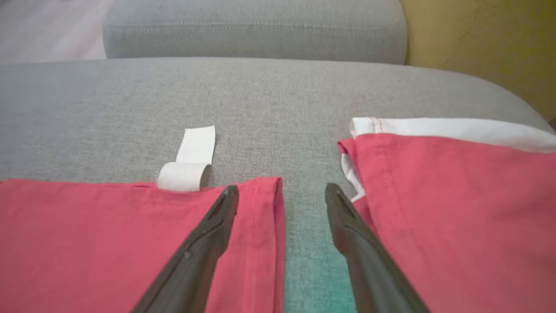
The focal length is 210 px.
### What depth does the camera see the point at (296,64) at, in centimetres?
23.6 centimeters

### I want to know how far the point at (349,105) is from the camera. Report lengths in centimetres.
18.7 centimeters

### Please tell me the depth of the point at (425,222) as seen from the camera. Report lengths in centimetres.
10.1 centimeters

